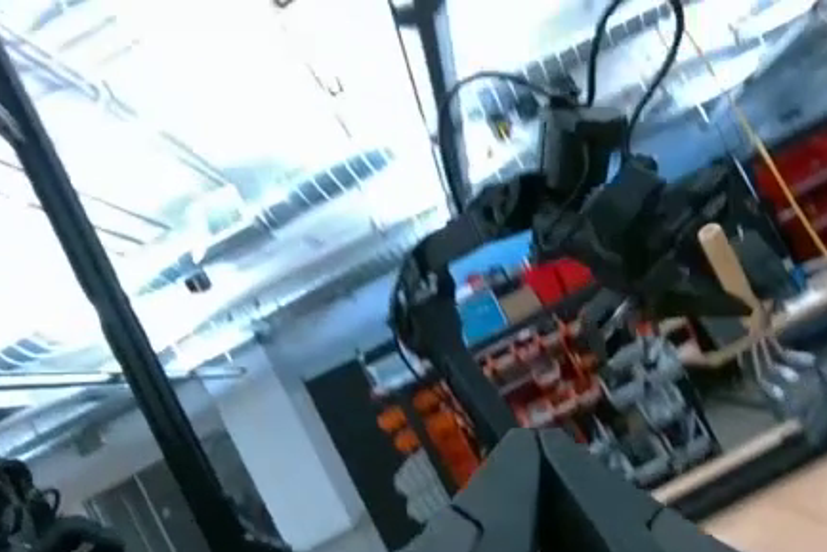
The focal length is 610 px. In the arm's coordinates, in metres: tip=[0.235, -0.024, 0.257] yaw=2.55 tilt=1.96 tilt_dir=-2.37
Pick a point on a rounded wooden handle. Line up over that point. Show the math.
Rounded wooden handle: at (711, 237)
Going straight down, the gripper lands: below the picture
Offset right in the picture ≈ 0.218 m
Offset up in the picture ≈ 0.359 m
Picture right, in the arm's axes = (cos(yaw), sin(yaw)) = (cos(2.55), sin(2.55)) = (-0.830, 0.558)
Picture up, in the arm's axes = (-sin(yaw), cos(yaw)) = (-0.558, -0.830)
Move = offset right × picture right + offset up × picture up = 0.218 × (-0.830, 0.558) + 0.359 × (-0.558, -0.830) = (-0.381, -0.176) m
Goal = tip + move = (0.235, -0.024) + (-0.381, -0.176) = (-0.146, -0.200) m
Length of the move = √((-0.381)² + (-0.176)²) = 0.420 m
Lined up before the move (within 0.02 m)? 0.420 ≥ 0.02, so no
